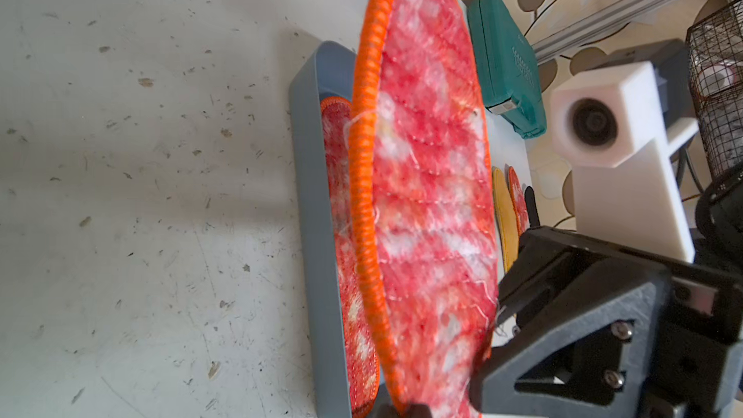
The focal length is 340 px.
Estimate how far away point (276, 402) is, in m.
0.212
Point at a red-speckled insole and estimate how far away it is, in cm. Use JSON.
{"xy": [335, 107], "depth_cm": 28.1}
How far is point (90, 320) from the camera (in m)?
0.150
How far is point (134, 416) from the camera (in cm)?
15.7
